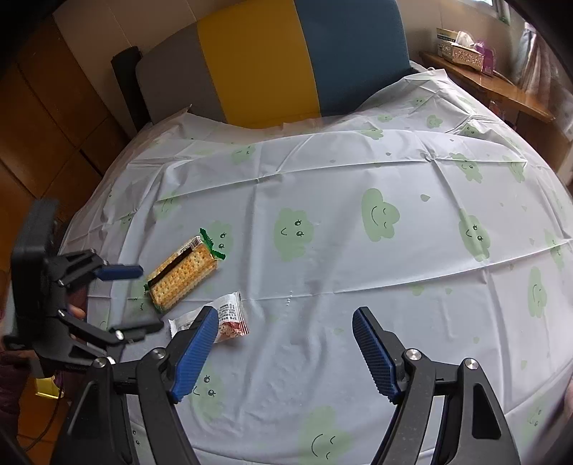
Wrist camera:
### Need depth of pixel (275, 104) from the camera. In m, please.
The depth is 0.698 meters.

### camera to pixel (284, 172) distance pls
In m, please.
Close to 0.288 meters.

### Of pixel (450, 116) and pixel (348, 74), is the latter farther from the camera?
yes

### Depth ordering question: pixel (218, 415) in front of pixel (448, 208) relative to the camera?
yes

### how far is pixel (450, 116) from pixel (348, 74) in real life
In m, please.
Estimated: 0.402 meters.

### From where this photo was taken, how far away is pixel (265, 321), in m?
Its depth is about 0.198 meters.

